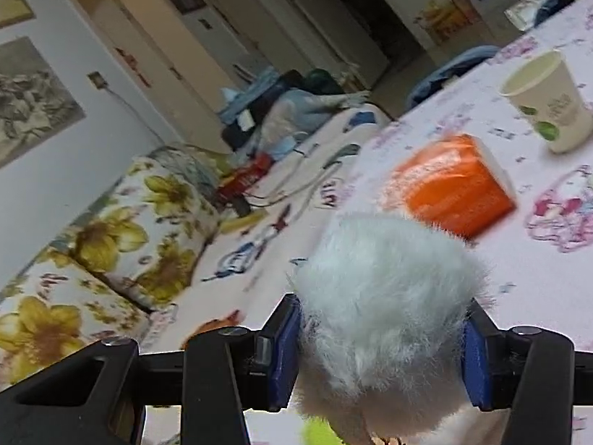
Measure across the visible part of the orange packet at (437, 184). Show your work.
Physical span ~ 8.8 cm
Opposite edges: (414, 154), (476, 235)
Apparent span = sqrt((476 - 414)**2 + (235 - 154)**2) = 102 px
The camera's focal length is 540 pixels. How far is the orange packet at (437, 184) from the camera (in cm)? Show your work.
Distance = focal length * physical span / apparent span = 540 * 8.8 / 102 = 46.6 cm
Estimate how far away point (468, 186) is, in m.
0.428
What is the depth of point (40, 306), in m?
0.934
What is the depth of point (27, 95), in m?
1.462
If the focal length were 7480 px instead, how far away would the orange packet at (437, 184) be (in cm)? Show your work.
Distance = focal length * physical span / apparent span = 7480 * 8.8 / 102 = 645.3 cm
